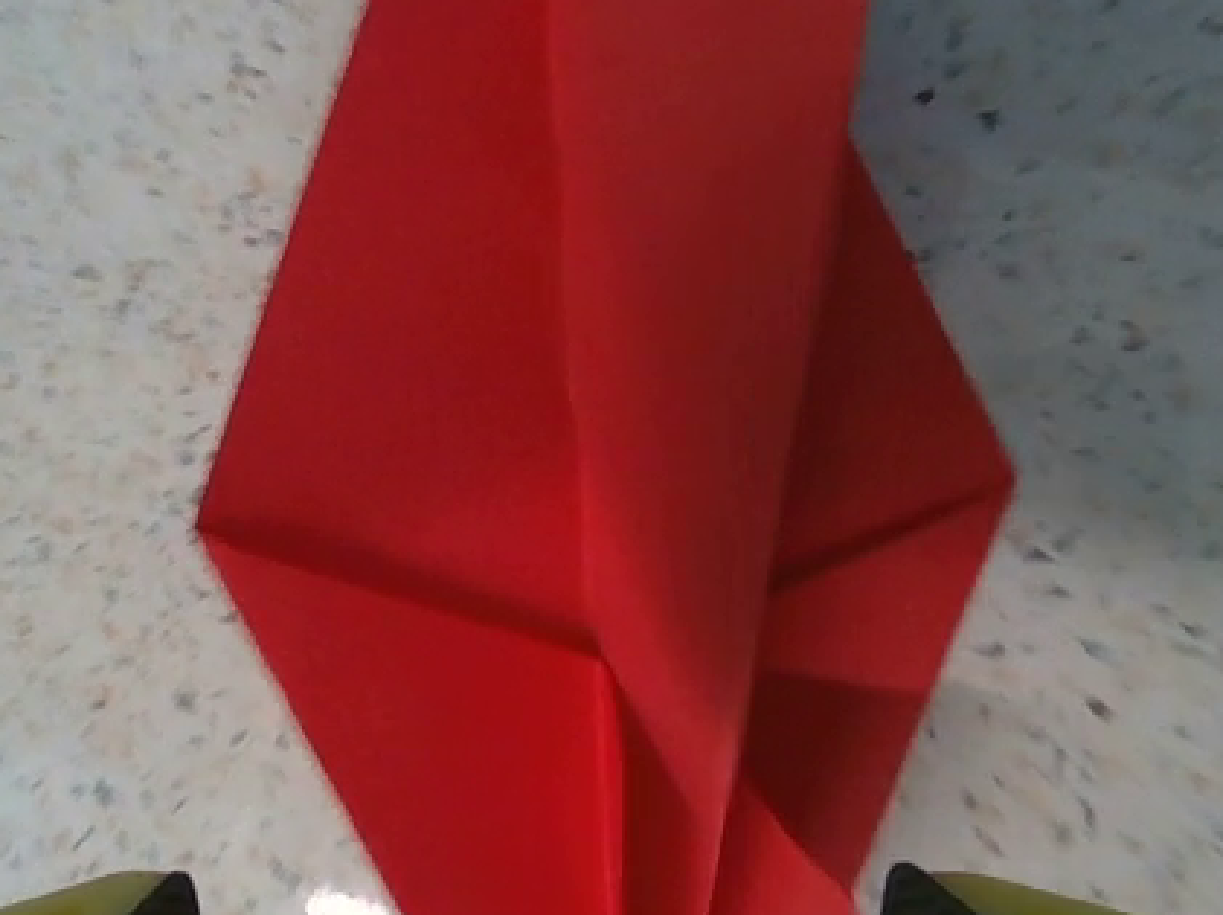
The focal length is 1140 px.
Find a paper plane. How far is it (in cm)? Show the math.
Location: (582, 466)
Edges: (249, 351), (968, 592)
Span in pixels = sqrt((968 - 249)**2 + (592 - 351)**2) = 758 px
Actual span ~ 9.5 cm
Distance = focal length * actual span / span in pixels = 1140 * 9.5 / 758 = 14.3 cm
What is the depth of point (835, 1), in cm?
10.5
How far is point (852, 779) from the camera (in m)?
0.145
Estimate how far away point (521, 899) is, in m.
0.150
